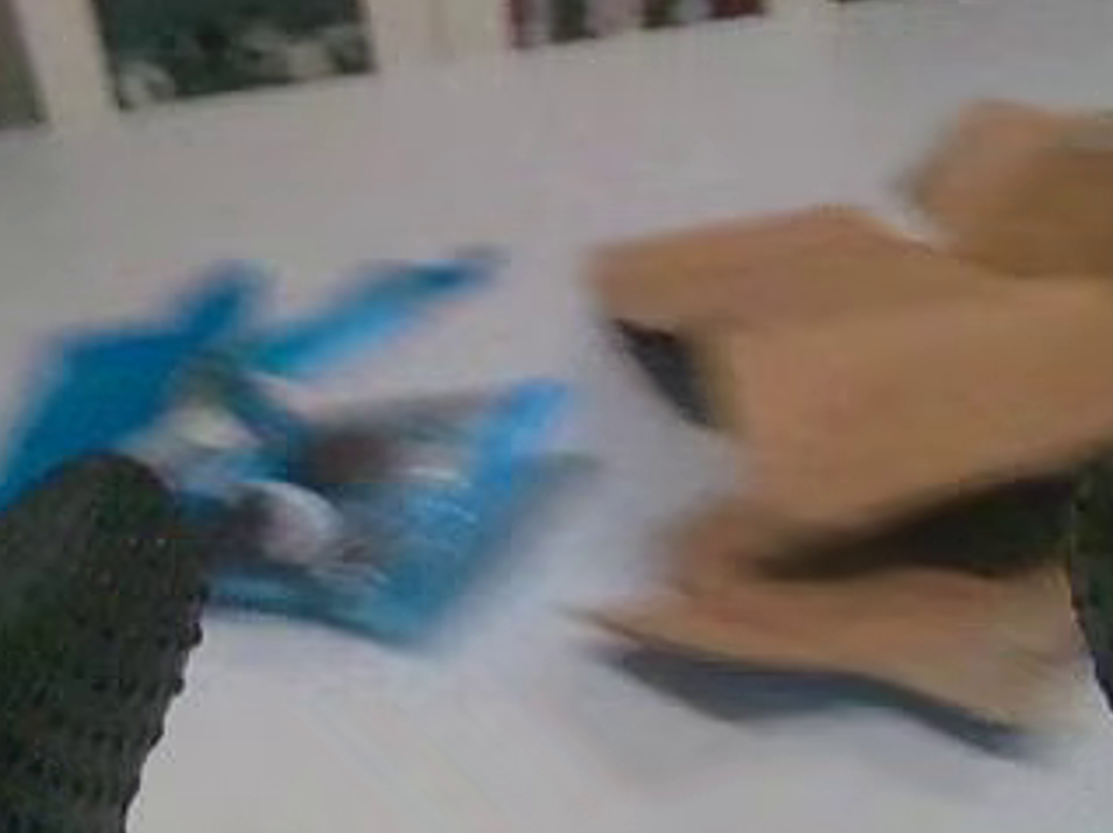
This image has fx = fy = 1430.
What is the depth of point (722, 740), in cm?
24.4
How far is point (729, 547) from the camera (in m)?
0.28
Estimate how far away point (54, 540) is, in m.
0.08
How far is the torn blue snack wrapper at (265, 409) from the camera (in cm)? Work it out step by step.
True span ≈ 11.9 cm
Opposite edges: (40, 358), (551, 475)
Apparent span = √((551 − 40)² + (475 − 358)²) = 524 px
Depth = focal length × true span ÷ apparent span = 1430 × 11.9 ÷ 524 = 32.5 cm
